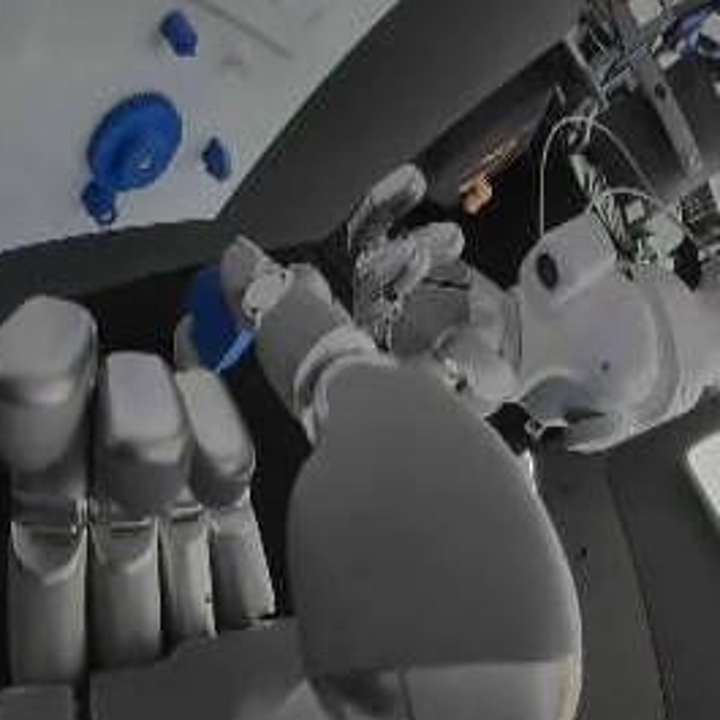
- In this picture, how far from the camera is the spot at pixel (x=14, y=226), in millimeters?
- 149 mm
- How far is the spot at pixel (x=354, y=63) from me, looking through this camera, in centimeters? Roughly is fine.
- 30 cm
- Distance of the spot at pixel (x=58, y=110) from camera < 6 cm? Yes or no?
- no
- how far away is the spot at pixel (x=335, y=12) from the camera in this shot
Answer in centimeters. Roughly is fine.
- 21 cm
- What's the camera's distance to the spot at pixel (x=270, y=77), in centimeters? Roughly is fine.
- 23 cm
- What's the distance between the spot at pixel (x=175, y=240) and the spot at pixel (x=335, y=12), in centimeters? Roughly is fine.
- 24 cm
